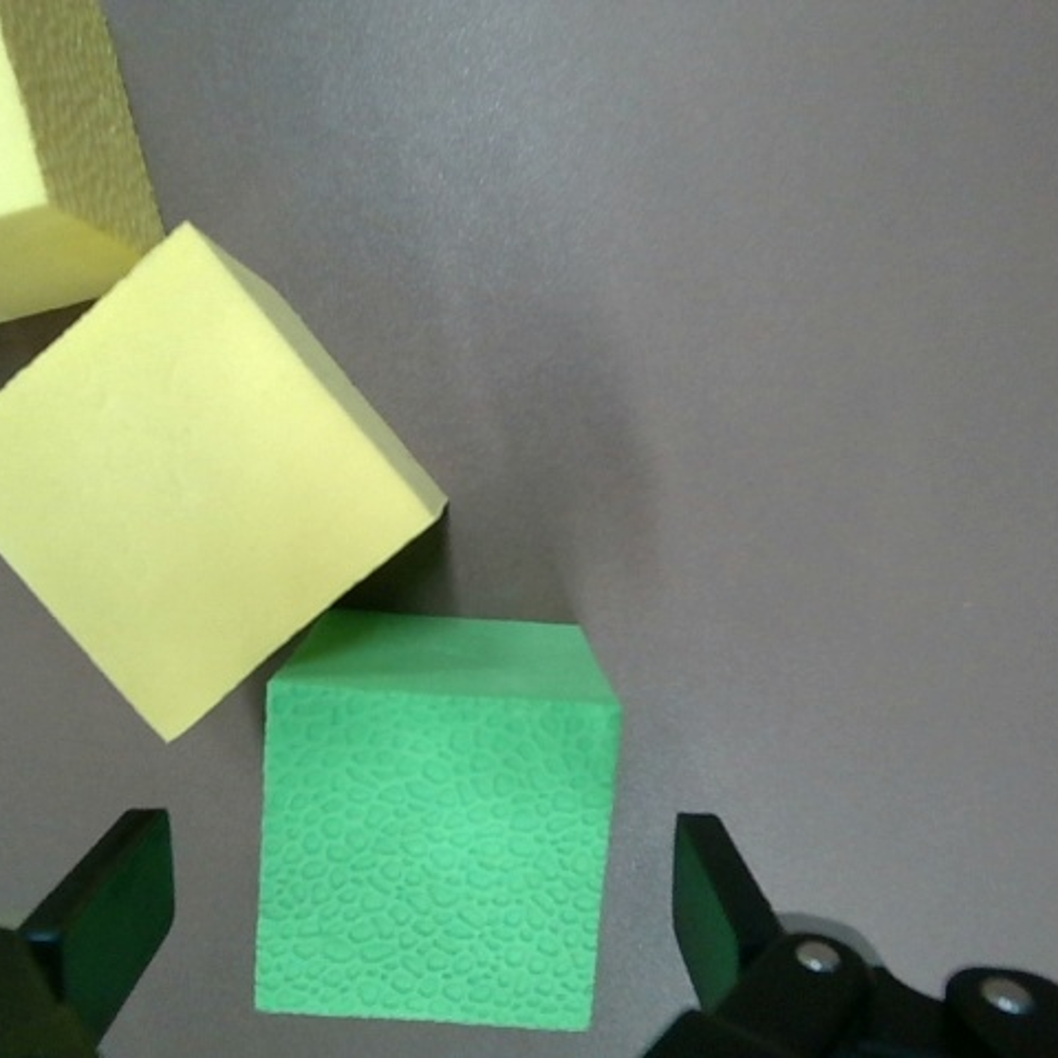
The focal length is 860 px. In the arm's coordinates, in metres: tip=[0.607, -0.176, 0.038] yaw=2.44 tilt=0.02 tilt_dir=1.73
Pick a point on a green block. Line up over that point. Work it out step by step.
Green block: pixel (437, 827)
Going straight down, the gripper lands at: (422, 861)
Error right in the picture ~ 0.003 m
Error up in the picture ~ 0.016 m
Picture right, in the arm's axes = (cos(yaw), sin(yaw)) = (cos(2.44), sin(2.44)) = (-0.764, 0.645)
Picture up, in the arm's axes = (-sin(yaw), cos(yaw)) = (-0.645, -0.764)
Move = error right * picture right + error up * picture up = 0.003 * (-0.764, 0.645) + 0.016 * (-0.645, -0.764) = (-0.013, -0.010) m
Goal = tip + move = (0.607, -0.176) + (-0.013, -0.010) = (0.594, -0.186) m
Distance to move = sqrt((-0.013)**2 + (-0.010)**2) = 0.016 m
Lined up already (within 0.02 m)? 0.016 < 0.02, so yes
